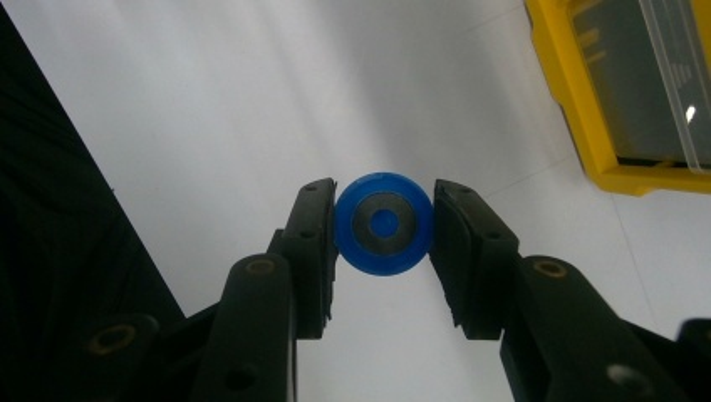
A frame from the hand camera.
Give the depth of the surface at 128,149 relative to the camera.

approx. 25.9 centimetres

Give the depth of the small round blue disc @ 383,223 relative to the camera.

approx. 9.0 centimetres

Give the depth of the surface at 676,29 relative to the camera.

approx. 17.1 centimetres

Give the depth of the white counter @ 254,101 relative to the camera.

approx. 26.1 centimetres

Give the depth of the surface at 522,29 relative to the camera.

approx. 26.7 centimetres

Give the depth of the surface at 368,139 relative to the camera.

approx. 27.2 centimetres

